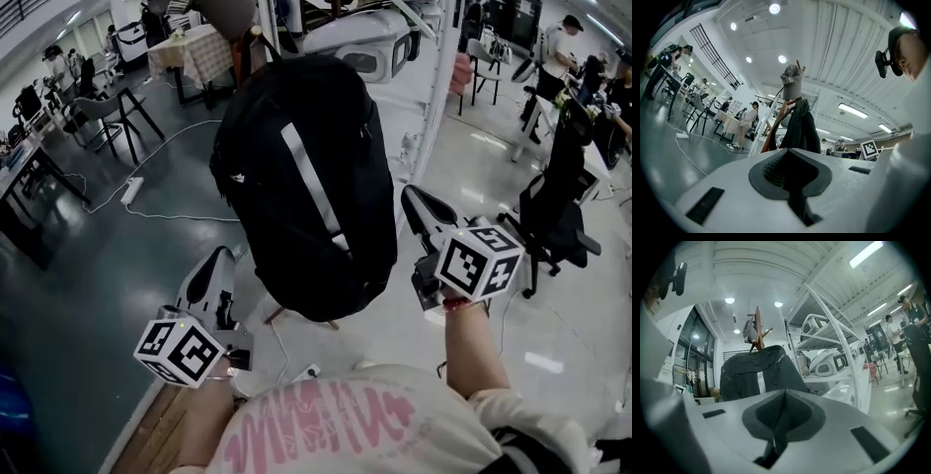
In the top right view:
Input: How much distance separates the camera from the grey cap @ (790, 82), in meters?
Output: Its depth is about 0.356m.
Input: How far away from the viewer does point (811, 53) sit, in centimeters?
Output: Roughly 117.3cm from the viewpoint.
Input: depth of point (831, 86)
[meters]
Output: Roughly 1.676m from the viewpoint.
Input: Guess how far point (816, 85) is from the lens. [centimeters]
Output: Maybe 175.3cm.
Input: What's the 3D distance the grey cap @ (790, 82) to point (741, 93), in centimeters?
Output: That's roughly 553.7cm.
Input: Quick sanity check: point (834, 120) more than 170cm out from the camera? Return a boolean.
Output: true
